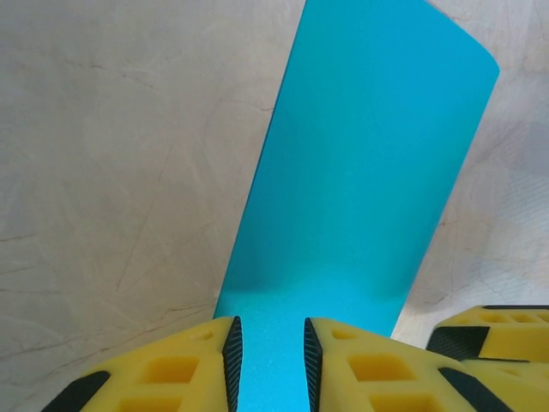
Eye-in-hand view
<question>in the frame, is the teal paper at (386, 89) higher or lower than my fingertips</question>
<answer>Higher</answer>
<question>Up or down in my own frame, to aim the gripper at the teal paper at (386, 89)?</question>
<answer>Up</answer>
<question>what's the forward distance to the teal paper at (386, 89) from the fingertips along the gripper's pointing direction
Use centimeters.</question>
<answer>Approx. 4.5 cm</answer>
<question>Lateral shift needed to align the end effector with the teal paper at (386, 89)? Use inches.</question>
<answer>Right: 1.4 in</answer>
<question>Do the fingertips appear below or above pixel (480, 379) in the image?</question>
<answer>Above</answer>
